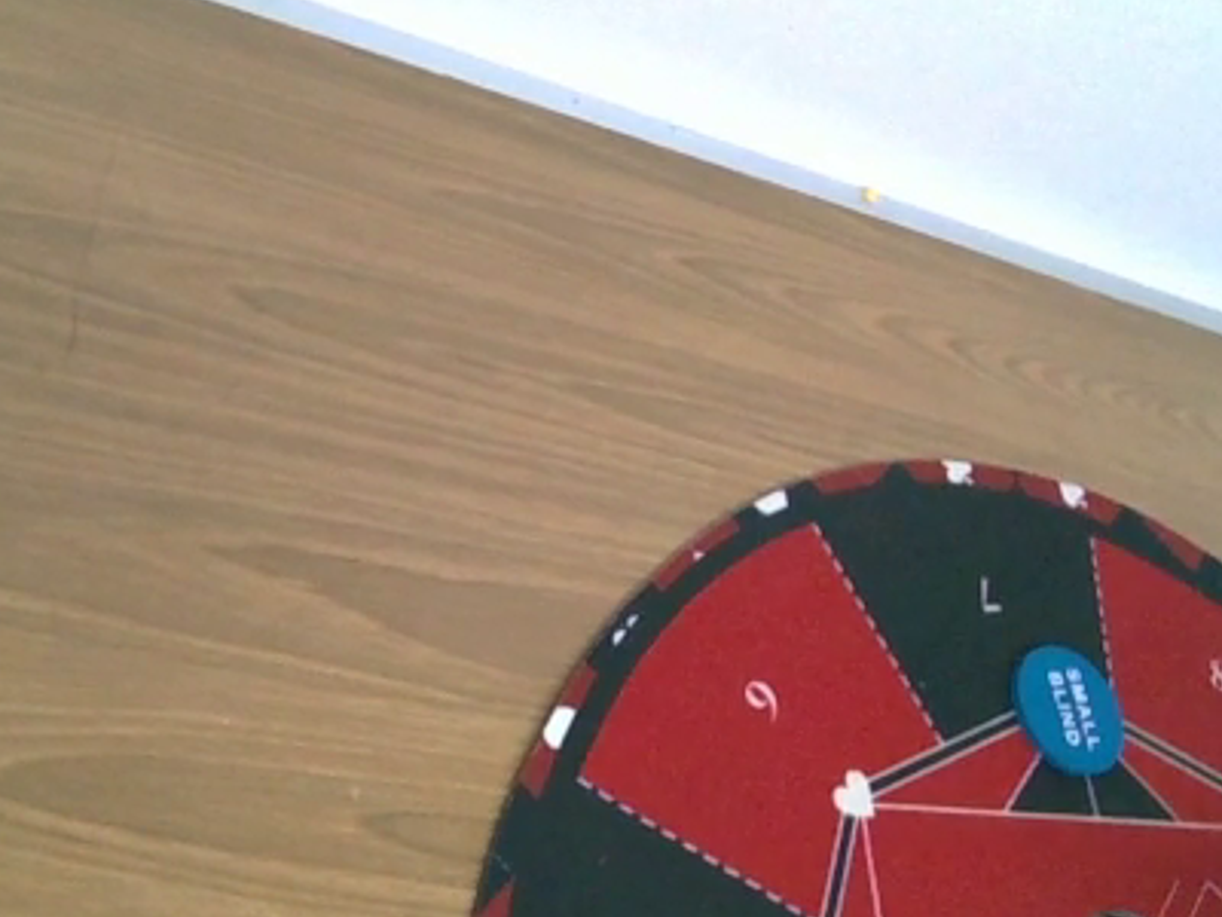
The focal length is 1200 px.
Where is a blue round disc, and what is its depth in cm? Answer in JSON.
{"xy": [1070, 710], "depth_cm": 43.4}
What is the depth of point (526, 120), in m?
0.465
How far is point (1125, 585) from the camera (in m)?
0.479
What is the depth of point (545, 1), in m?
0.467
